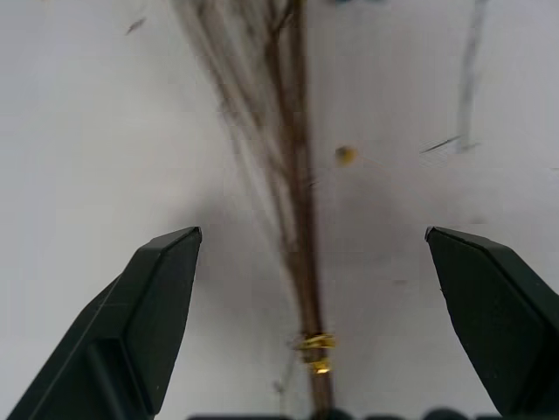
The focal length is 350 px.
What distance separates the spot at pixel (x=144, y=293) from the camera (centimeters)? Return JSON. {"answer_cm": 6.7}
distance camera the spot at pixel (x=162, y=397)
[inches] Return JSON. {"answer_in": 2.9}
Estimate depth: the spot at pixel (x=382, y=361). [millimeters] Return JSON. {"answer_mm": 109}
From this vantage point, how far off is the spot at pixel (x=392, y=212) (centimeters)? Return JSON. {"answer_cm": 11.8}
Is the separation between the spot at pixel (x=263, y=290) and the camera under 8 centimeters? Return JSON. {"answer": false}
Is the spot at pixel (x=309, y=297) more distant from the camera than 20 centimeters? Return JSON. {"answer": false}
